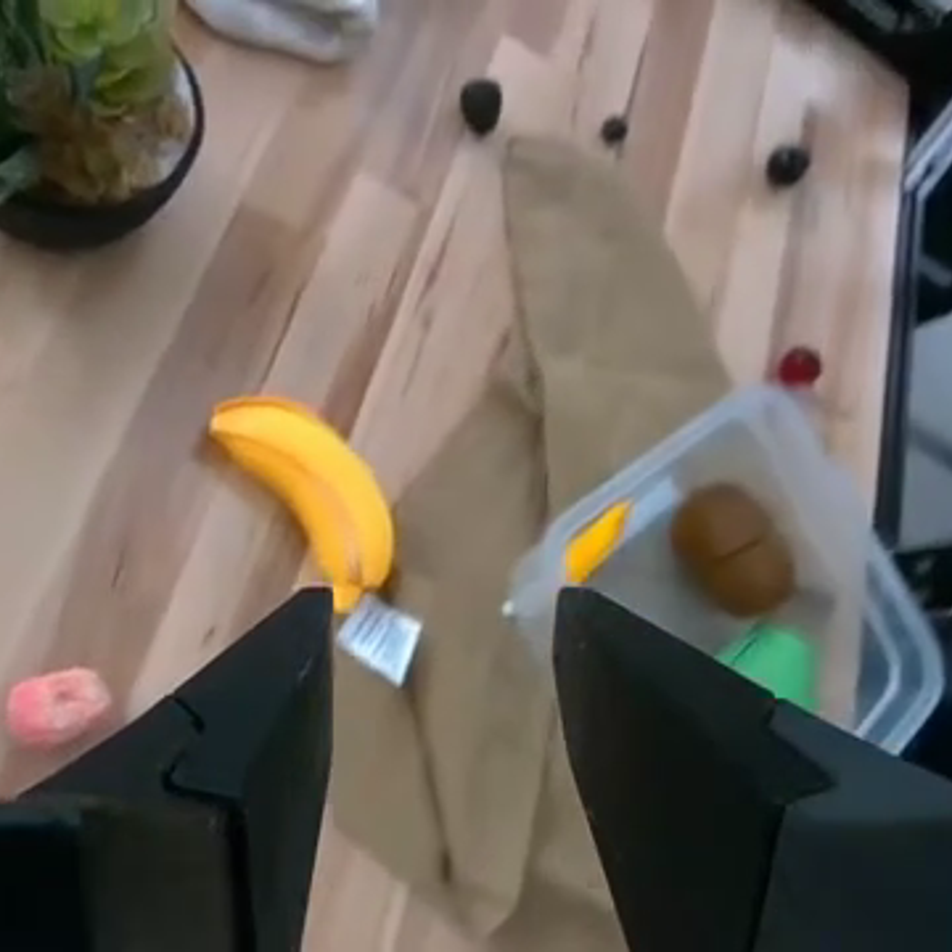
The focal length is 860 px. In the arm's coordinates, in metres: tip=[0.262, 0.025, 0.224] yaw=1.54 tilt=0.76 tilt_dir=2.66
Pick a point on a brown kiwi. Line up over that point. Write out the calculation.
Brown kiwi: at (731, 546)
Spot straight below the gripper: (164, 721)
Gap right in the picture ≈ 0.247 m
Gap up in the picture ≈ 0.083 m
Picture right, in the arm's axes = (cos(yaw), sin(yaw)) = (cos(1.54), sin(1.54)) = (0.031, 1.000)
Picture up, in the arm's axes = (-sin(yaw), cos(yaw)) = (-1.000, 0.031)
Move = gap right × picture right + gap up × picture up = 0.247 × (0.031, 1.000) + 0.083 × (-1.000, 0.031) = (-0.075, 0.250) m
Target = tip + move = (0.262, 0.025) + (-0.075, 0.250) = (0.187, 0.275) m
Distance to move = √((-0.075)² + 0.250²) = 0.261 m
Lined up before the move (within 0.02 m)? 0.261 ≥ 0.02, so no
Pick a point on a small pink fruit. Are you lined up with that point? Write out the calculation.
Small pink fruit: at (54, 702)
Spot straight below the gripper: (164, 721)
Gap right in the picture ≈ -0.040 m
Gap up in the picture ≈ 0.005 m
Picture right, in the arm's axes = (cos(yaw), sin(yaw)) = (cos(1.54), sin(1.54)) = (0.031, 1.000)
Picture up, in the arm's axes = (-sin(yaw), cos(yaw)) = (-1.000, 0.031)
Move = gap right × picture right + gap up × picture up = -0.040 × (0.031, 1.000) + 0.005 × (-1.000, 0.031) = (-0.006, -0.040) m
Target = tip + move = (0.262, 0.025) + (-0.006, -0.040) = (0.256, -0.015) m
Distance to move = √((-0.006)² + (-0.040)²) = 0.040 m
Lined up (within 0.02 m)? 0.040 ≥ 0.02, so no
